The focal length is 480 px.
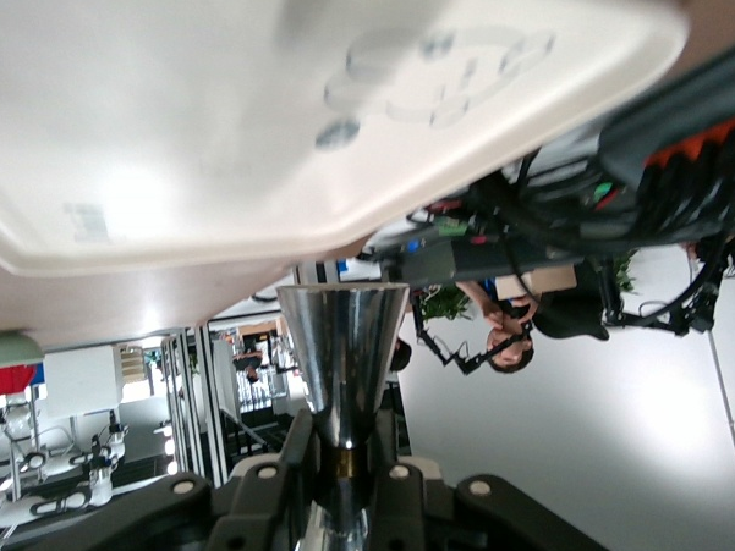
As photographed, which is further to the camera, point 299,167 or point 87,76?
point 299,167

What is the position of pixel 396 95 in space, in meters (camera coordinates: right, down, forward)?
(0.010, -0.062, 0.163)

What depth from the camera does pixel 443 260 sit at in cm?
48.4

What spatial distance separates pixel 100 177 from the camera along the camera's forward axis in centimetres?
19.2

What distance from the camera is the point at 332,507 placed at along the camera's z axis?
131 mm

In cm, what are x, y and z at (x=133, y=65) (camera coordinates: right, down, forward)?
(-6.0, -5.4, 12.1)

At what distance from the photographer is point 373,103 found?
166 millimetres

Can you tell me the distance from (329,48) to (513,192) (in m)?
0.185

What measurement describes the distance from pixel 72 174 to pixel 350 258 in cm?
33.7

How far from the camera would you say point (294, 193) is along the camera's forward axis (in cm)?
26.2

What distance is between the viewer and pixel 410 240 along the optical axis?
511mm

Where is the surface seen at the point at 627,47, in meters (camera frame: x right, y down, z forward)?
(0.081, -0.071, 0.145)

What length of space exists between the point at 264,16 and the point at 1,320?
0.702m

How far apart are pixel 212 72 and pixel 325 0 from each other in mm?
41

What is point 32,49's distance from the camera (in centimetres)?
10.9

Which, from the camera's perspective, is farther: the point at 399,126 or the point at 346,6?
the point at 399,126

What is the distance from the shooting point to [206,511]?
11.0 cm

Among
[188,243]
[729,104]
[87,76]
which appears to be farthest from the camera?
[188,243]

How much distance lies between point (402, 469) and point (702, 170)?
20.3 centimetres

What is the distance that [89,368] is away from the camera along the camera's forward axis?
2096mm

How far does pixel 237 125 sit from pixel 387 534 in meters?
0.137

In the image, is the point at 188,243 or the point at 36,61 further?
the point at 188,243

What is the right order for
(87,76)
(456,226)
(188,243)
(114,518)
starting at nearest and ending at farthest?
(114,518) → (87,76) → (188,243) → (456,226)
